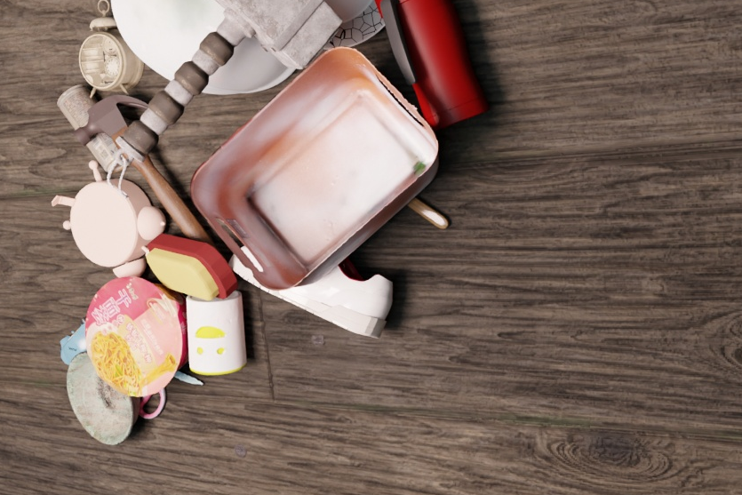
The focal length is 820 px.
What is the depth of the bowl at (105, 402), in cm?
131.2
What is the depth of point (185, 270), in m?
1.135
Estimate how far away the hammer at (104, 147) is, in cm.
118.4
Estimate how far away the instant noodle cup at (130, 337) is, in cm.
123.0
